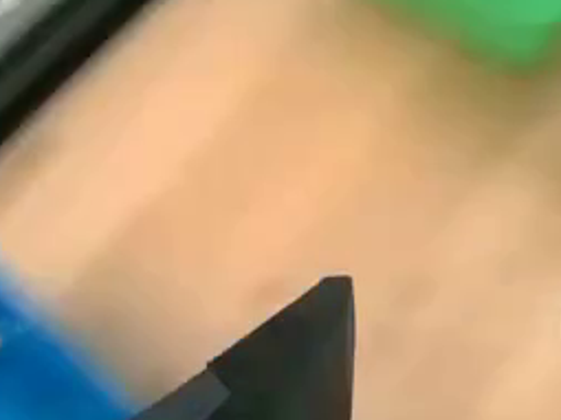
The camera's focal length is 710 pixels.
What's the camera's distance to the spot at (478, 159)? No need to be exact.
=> 26 centimetres
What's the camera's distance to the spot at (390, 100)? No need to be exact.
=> 28 centimetres
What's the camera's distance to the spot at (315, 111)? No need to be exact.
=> 28 centimetres
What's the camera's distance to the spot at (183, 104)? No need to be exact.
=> 30 centimetres
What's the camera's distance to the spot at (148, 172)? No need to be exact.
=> 29 centimetres
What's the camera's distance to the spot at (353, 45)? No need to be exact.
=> 29 centimetres
